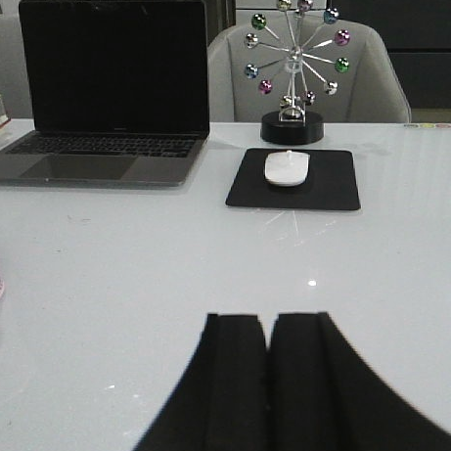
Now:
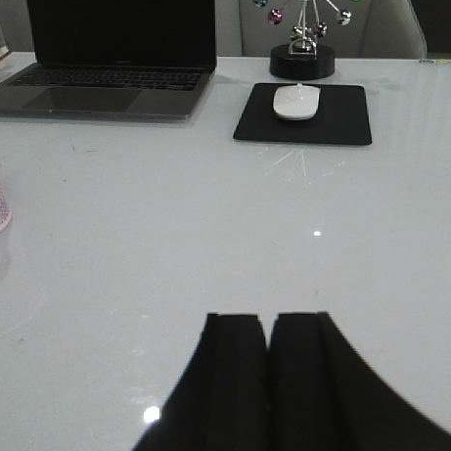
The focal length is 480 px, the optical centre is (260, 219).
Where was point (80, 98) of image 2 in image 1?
[77, 166]
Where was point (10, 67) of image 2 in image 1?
[9, 134]
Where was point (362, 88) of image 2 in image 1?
[350, 153]
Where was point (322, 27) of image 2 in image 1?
[310, 96]
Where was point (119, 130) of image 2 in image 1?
[114, 198]
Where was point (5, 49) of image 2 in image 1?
[4, 117]
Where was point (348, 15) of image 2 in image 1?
[335, 85]
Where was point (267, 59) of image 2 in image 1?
[258, 124]
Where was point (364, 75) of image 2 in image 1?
[351, 140]
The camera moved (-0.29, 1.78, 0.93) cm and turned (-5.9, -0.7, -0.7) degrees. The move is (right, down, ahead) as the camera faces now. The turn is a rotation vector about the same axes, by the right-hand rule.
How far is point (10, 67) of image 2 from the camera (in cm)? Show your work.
Match in image 1: (9, 134)
Lens distortion: small
Corrected for the turn = (9, 134) rotated by (5.9, 0.7, 0.7) degrees = (12, 79)
Disparity in y = 79 - 67 = 12 px
Pixels from centre = 79 - 219 = -140 px
Depth = (focal length × move down - pixels from centre × move ahead) / disparity = (480 × 1.78 - (-140) × 0.93) / 12 = (854.4 - (-130.2)) / 12 = 984.6 / 12 = 82.0 cm
